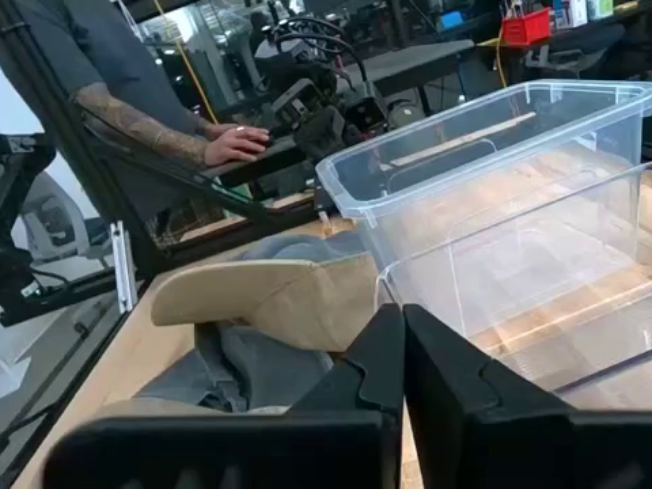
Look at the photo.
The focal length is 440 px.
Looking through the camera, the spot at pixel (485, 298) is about 344 mm away.
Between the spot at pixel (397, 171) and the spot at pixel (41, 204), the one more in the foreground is the spot at pixel (397, 171).
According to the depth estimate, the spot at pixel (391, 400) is 61 mm from the camera.
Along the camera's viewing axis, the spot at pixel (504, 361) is 323 mm out.
